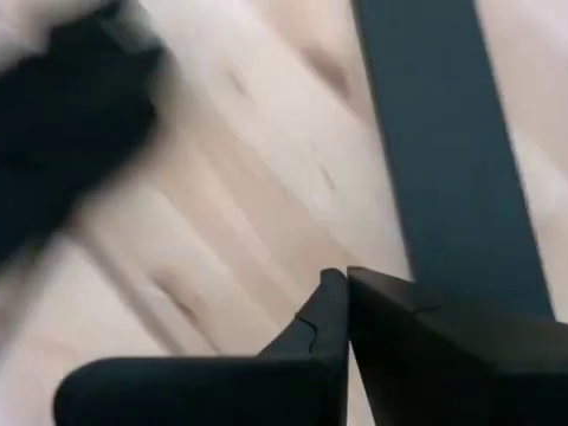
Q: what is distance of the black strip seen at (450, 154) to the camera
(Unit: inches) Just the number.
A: 5.7
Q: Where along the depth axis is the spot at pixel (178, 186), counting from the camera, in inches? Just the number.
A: 6.9
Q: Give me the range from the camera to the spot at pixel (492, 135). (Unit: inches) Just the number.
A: 5.6
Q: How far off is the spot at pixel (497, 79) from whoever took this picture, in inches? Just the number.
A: 6.4
